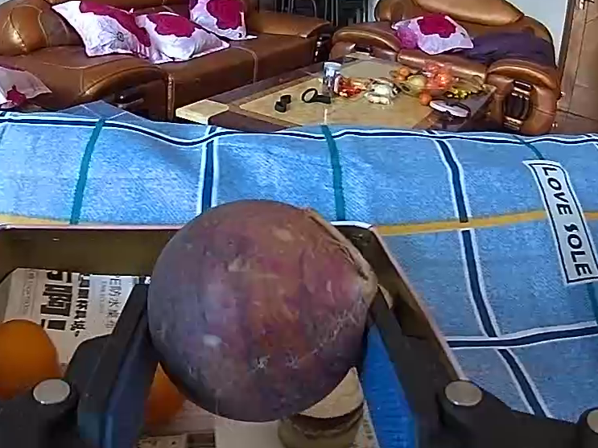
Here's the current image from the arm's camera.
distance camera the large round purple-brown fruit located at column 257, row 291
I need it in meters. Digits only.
0.093
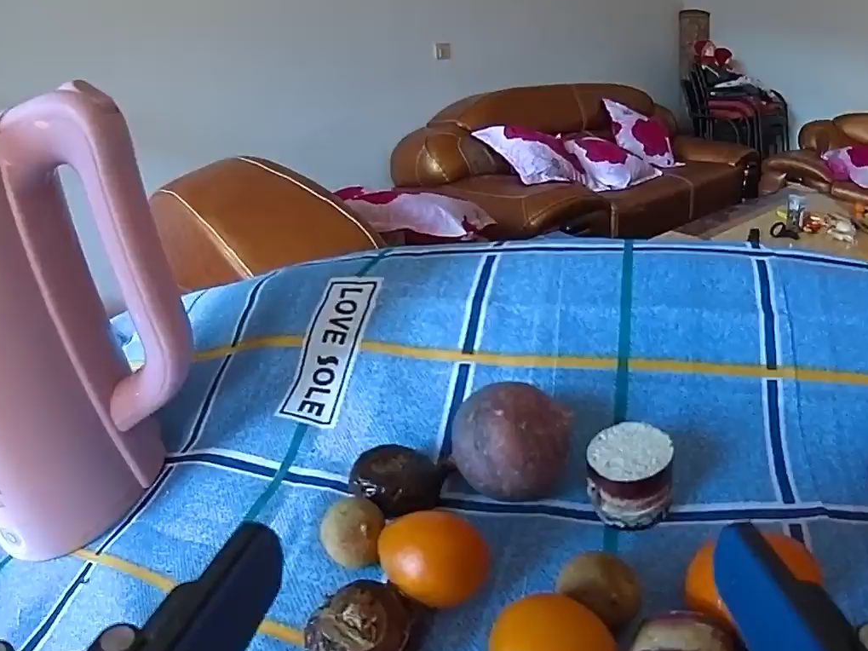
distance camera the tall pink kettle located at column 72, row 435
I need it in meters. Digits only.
0.195
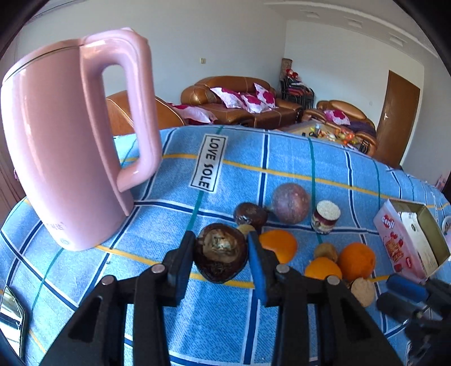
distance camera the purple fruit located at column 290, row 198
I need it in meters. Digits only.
0.176
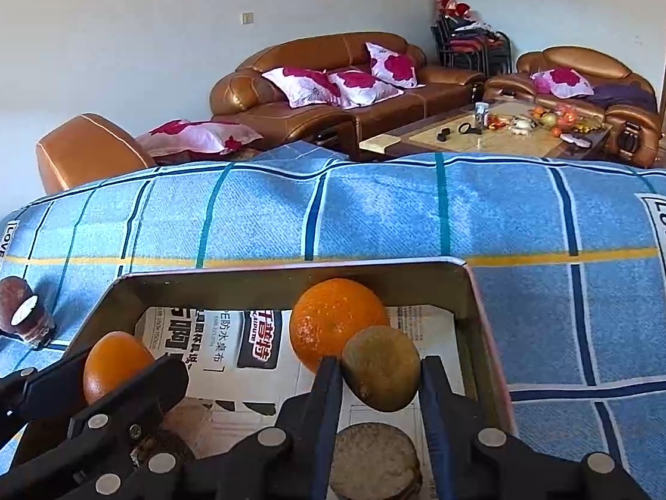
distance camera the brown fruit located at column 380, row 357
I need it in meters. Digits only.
0.111
